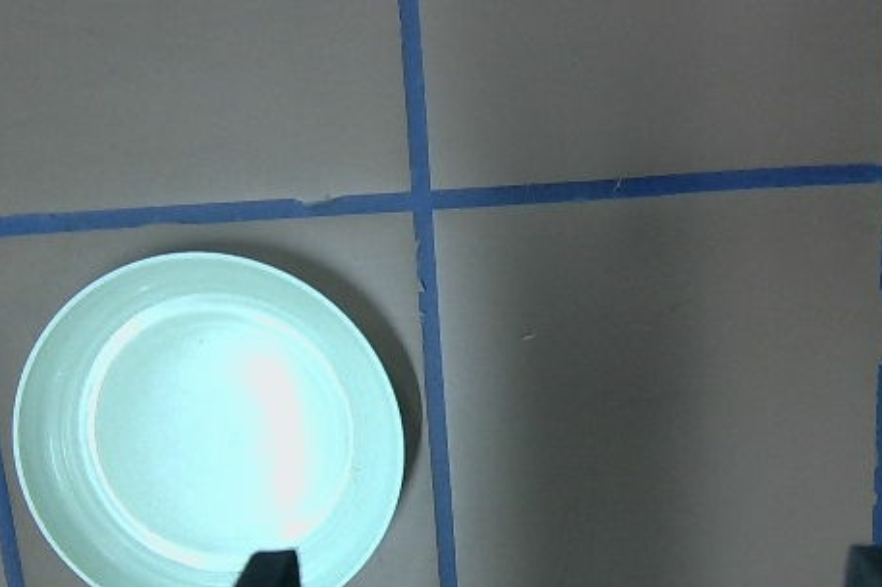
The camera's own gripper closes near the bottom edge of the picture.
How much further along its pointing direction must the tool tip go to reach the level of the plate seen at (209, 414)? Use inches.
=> It's 12.1 in.
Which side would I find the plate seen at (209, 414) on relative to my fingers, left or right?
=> My answer: left.
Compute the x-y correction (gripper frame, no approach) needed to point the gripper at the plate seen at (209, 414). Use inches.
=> You'd move 6.9 in left and 2.3 in down.
